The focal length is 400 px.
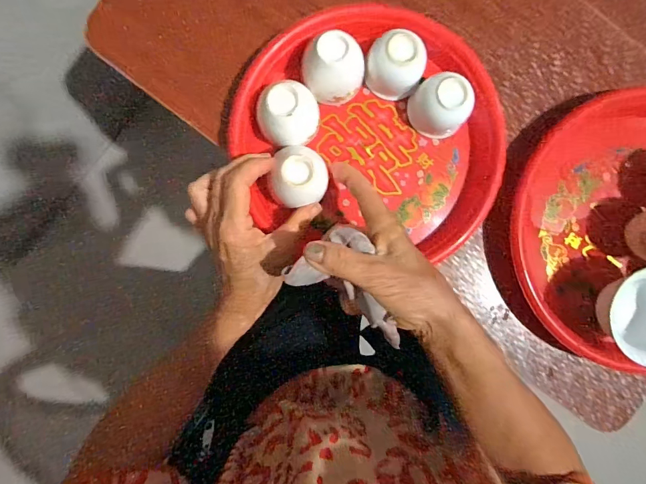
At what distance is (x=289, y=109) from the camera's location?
12.66 inches

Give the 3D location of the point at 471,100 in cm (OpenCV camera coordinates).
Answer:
(12.8, -12.3, 34.3)

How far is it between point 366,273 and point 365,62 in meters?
0.198

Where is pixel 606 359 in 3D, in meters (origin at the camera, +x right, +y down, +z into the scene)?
(0.249, 0.104, 0.348)

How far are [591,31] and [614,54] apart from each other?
0.105 feet

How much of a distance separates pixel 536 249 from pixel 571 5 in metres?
0.236

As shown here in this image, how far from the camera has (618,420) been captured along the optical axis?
1.277ft

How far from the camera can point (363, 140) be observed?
0.376 meters

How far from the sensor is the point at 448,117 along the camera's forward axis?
0.341m

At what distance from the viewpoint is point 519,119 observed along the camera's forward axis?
38.6 centimetres

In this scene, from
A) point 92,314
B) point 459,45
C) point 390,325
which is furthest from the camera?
point 92,314

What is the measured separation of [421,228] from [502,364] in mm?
136

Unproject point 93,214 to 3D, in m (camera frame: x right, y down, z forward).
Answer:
(-0.522, -0.063, 0.901)

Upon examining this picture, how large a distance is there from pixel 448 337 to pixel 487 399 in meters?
0.070

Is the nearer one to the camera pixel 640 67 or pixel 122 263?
pixel 640 67

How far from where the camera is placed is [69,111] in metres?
0.718

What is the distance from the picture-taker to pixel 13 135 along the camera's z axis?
2.127 ft

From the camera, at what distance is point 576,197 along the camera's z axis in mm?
383

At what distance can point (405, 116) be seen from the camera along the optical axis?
0.378 metres

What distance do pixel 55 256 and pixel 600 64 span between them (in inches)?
38.73

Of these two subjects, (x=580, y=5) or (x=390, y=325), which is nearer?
(x=390, y=325)

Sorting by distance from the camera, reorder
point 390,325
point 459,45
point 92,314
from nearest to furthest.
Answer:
point 390,325 < point 459,45 < point 92,314
